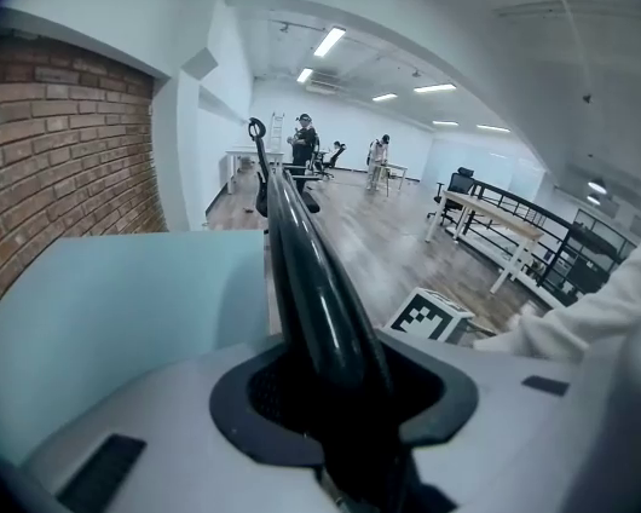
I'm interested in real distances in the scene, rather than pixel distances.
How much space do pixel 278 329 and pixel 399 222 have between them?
2802 millimetres

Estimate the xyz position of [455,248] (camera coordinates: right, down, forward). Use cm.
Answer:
(215.5, -9.2, 246.3)

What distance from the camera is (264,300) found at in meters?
0.360

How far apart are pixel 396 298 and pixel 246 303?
4.595 feet

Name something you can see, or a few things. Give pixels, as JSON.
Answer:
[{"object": "glossy black frame tube", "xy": [300, 260]}]

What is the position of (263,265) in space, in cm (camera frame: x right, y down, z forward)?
(-13.9, 2.3, 43.8)

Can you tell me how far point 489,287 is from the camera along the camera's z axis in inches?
67.68

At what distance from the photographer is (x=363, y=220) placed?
2850mm

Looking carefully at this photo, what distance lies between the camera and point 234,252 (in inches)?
18.21

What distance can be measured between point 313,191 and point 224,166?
1.962 m

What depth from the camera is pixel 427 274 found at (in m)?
1.833

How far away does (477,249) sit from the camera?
8.310 ft

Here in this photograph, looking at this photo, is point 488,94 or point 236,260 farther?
point 488,94

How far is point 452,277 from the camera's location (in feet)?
5.999

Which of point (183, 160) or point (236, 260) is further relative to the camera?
point (183, 160)

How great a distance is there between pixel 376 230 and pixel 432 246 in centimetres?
89.0

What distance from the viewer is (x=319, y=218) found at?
2.671 m

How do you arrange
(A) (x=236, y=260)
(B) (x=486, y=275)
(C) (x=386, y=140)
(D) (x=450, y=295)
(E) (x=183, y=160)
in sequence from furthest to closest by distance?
1. (C) (x=386, y=140)
2. (B) (x=486, y=275)
3. (D) (x=450, y=295)
4. (E) (x=183, y=160)
5. (A) (x=236, y=260)
